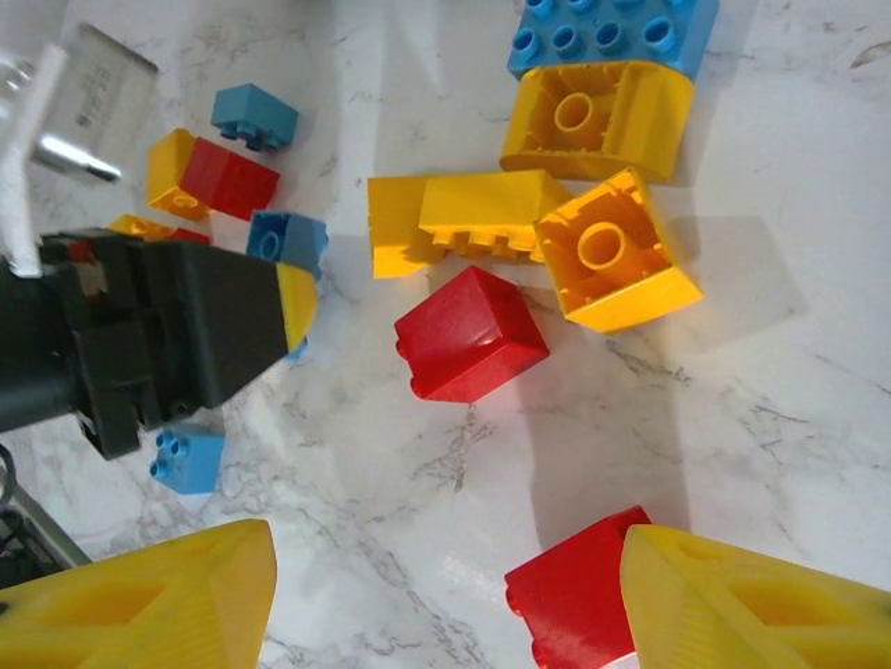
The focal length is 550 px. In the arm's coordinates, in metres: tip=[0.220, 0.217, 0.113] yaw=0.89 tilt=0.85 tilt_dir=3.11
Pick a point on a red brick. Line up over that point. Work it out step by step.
Red brick: at (579, 600)
Where the gripper would land: (597, 516)
Gap right in the image ~ -0.006 m
Gap up in the image ~ -0.021 m
Image right, in the arm's axes = (cos(yaw), sin(yaw)) = (cos(0.89), sin(0.89)) = (0.629, 0.777)
Image up, in the arm's axes = (-sin(yaw), cos(yaw)) = (-0.777, 0.629)
Move = gap right * image right + gap up * image up = -0.006 * (0.629, 0.777) + (-0.021) * (-0.777, 0.629) = (0.013, -0.018) m
Target = tip + move = (0.220, 0.217) + (0.013, -0.018) = (0.233, 0.199) m
Length of the move = sqrt(0.013**2 + (-0.018)**2) = 0.022 m
Already lined up (within 0.02 m)? 0.022 >= 0.02, so no
